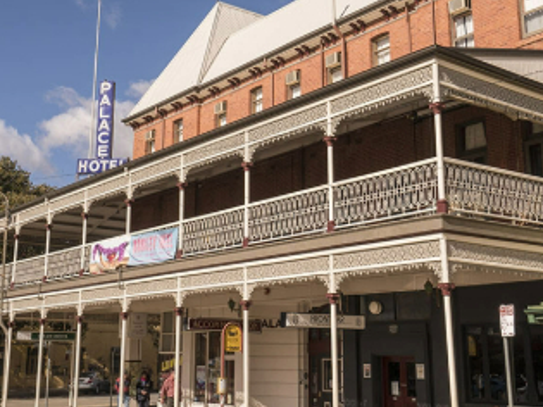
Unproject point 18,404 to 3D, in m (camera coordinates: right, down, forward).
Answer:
(-11.97, 9.49, 31.99)

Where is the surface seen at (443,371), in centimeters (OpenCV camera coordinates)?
(376, 367, 1496)

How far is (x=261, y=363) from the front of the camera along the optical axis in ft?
66.6

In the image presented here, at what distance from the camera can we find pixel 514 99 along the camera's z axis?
1287 cm

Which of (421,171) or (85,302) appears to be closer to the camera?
(421,171)

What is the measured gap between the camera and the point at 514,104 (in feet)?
42.1

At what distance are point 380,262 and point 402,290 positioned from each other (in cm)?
427

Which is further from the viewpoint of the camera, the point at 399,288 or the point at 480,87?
the point at 399,288

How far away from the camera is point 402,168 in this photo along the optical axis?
1191 centimetres

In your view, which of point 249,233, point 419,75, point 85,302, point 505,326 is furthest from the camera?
point 85,302

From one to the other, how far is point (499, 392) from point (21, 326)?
99.7 feet

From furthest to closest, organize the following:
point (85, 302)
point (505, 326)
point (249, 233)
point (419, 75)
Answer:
point (85, 302), point (249, 233), point (419, 75), point (505, 326)

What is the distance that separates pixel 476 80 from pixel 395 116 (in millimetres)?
4002

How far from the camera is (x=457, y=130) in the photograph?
1565 centimetres

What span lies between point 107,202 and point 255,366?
7.23 meters

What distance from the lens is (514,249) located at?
474 inches

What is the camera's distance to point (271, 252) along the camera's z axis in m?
14.1

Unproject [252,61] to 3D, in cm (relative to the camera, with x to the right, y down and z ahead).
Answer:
(-63, -471, 2280)

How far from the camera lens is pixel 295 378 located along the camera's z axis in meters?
19.3

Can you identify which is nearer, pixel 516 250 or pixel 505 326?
pixel 505 326

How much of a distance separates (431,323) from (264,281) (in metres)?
4.02

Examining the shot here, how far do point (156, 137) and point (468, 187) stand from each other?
1807 cm

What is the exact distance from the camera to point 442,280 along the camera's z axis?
11.1 metres
